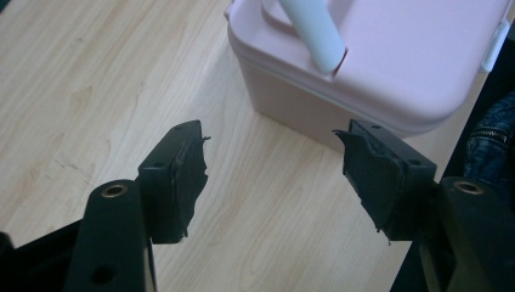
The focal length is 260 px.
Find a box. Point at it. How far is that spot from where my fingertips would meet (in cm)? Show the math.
Where the fingertips would meet: pixel (269, 134), depth ≈ 10.8 cm
Box: pixel (420, 43), depth ≈ 15.9 cm
Ahead = object depth - fingertip depth = 15.9 - 10.8 = 5.1 cm
Right of the fingertips ≈ 9.4 cm
Down from the fingertips ≈ -5.8 cm
Straight-line distance = √(ahead² + right² + down²) = √(5.1² + 9.4² + (-5.8)²) = 12.2 cm
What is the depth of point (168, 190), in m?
0.077
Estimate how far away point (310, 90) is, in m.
0.183
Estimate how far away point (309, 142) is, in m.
0.300
